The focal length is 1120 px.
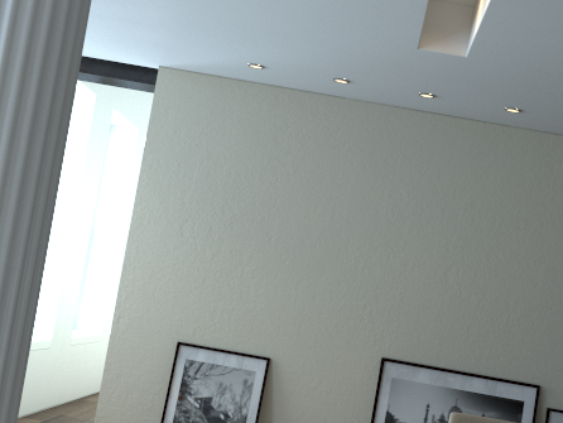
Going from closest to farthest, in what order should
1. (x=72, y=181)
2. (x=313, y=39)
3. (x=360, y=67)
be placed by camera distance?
(x=313, y=39)
(x=360, y=67)
(x=72, y=181)

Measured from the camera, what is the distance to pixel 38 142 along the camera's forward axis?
130 cm

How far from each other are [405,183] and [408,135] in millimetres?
359

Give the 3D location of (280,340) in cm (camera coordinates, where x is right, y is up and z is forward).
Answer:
(0, -96, 828)

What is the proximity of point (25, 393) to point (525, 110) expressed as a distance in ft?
16.7

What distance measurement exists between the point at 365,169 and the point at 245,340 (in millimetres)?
1550

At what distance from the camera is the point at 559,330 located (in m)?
8.14

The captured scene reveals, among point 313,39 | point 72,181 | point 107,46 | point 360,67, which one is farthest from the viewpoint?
point 72,181

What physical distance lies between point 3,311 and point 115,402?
7.22 metres

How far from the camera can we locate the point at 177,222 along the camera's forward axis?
8.42 m

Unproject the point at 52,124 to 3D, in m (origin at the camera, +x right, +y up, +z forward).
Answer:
(-0.27, 0.10, 1.32)

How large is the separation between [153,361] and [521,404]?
2742 millimetres

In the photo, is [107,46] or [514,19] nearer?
[514,19]

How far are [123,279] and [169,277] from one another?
0.35 metres

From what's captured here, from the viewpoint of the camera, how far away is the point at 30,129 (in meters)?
1.29

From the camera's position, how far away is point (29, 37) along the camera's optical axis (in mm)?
1290

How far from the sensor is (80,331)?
40.5ft

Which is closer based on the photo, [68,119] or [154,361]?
[68,119]

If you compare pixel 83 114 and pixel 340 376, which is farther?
pixel 83 114

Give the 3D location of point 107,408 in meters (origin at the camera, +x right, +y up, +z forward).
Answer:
(-1.29, -1.47, 8.33)

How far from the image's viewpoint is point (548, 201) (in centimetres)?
823

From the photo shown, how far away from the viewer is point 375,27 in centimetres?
616

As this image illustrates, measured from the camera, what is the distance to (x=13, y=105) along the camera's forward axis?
4.20ft
